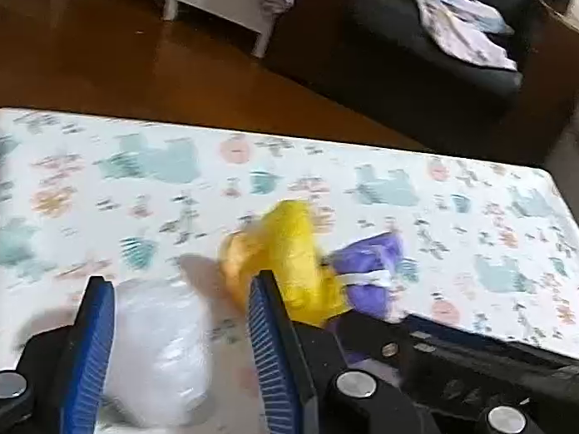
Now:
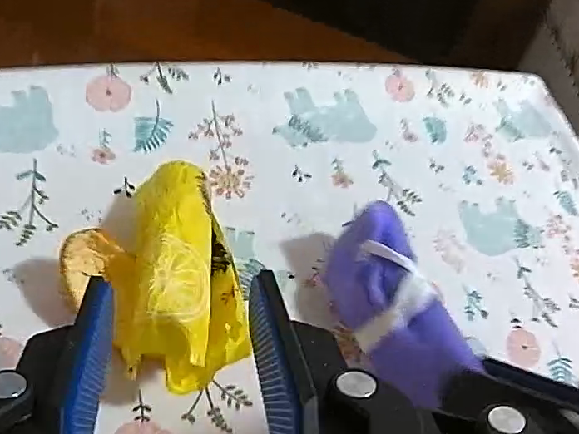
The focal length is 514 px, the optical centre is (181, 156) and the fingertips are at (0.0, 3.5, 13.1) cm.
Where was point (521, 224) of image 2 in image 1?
[520, 276]
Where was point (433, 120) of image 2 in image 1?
[459, 197]
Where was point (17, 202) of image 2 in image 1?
[175, 216]
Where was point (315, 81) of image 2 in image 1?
[378, 160]
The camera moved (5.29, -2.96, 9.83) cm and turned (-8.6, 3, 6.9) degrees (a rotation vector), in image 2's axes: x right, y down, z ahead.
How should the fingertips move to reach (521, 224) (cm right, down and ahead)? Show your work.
In image 1: (520, 276)
Lens distortion: too large to triangulate
Estimated depth: about 25.4 cm
Right of the camera: about 20.1 cm
Down from the camera: about 4.0 cm
From the fingertips = (right, down, depth) - fingertips = (20.1, 4.0, 25.4) - (0.0, 3.5, 13.1) = (20.1, 0.5, 12.3) cm
Between the fingers? no
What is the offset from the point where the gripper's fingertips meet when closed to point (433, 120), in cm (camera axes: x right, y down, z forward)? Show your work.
In image 1: (459, 197)
Lens distortion: too large to triangulate
Estimated depth: about 30.2 cm
Right of the camera: about 16.2 cm
Down from the camera: about -2.3 cm
From the fingertips = (right, down, depth) - fingertips = (16.2, -2.3, 30.2) - (0.0, 3.5, 13.1) = (16.2, -5.8, 17.1) cm
Between the fingers? no
